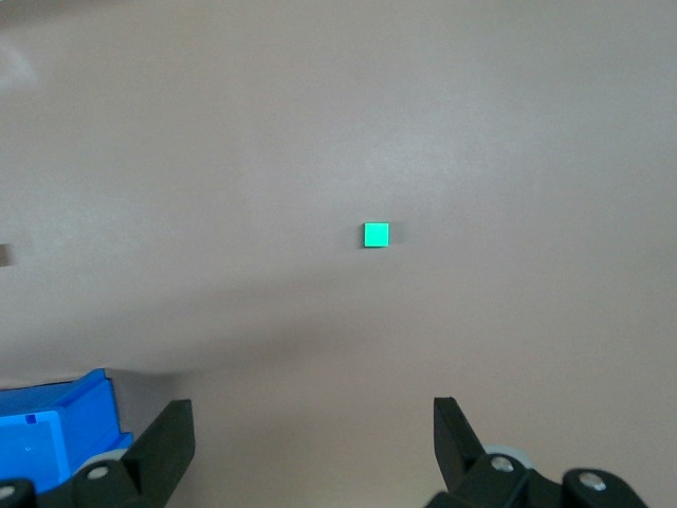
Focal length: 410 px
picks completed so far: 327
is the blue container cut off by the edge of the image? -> Yes, on the left.
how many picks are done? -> 327 picks
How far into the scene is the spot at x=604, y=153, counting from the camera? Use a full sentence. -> Along the camera's viewing axis, the spot at x=604, y=153 is 62.5 cm out.
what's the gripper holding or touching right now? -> Nothing, the jaws are open and empty.
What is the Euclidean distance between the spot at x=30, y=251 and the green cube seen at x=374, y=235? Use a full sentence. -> The spot at x=30, y=251 and the green cube seen at x=374, y=235 are 56.3 cm apart.
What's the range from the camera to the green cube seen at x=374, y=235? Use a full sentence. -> The range from the camera to the green cube seen at x=374, y=235 is 62.2 cm.
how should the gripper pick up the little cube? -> Come straight down over it with the jaws open and close on two opposite sides.
